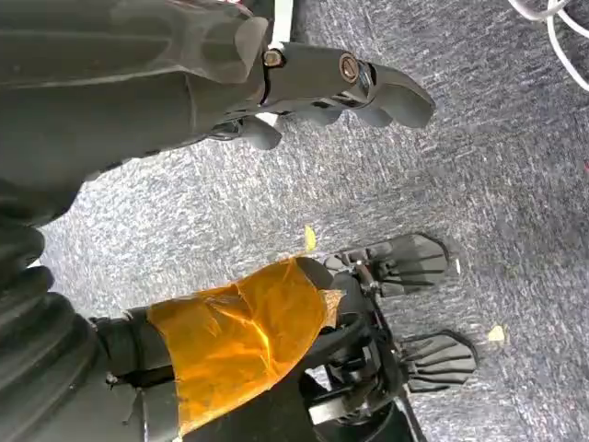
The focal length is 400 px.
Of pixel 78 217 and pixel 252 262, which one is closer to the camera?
pixel 252 262

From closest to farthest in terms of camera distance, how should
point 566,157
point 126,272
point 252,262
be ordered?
1. point 566,157
2. point 252,262
3. point 126,272

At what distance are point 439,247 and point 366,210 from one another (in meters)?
0.156

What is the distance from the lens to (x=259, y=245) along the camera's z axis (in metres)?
0.931

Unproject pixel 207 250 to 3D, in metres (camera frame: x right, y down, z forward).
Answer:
(-0.220, 0.074, 1.027)

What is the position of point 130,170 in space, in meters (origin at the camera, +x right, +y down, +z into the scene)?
(-0.457, -0.140, 1.138)

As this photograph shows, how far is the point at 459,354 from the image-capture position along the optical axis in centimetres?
71.1

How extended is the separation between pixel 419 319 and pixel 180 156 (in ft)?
2.260

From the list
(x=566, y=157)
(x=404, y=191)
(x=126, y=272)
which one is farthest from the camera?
(x=126, y=272)

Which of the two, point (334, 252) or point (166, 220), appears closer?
point (334, 252)

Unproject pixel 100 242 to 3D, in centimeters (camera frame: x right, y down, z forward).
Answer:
(-60.3, 6.8, 127.8)

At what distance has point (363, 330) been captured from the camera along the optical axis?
35.4 centimetres

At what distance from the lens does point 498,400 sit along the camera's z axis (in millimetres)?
701

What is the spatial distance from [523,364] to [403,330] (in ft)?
0.719

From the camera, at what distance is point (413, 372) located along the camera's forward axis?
2.468ft

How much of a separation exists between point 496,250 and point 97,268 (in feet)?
3.913

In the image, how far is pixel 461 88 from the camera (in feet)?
2.074

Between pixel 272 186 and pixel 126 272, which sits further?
pixel 126 272

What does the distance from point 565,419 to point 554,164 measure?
1.464ft

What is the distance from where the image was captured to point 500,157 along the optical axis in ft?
2.032

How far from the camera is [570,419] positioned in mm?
642

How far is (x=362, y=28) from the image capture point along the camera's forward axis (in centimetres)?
70.1

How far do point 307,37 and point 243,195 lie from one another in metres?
0.369
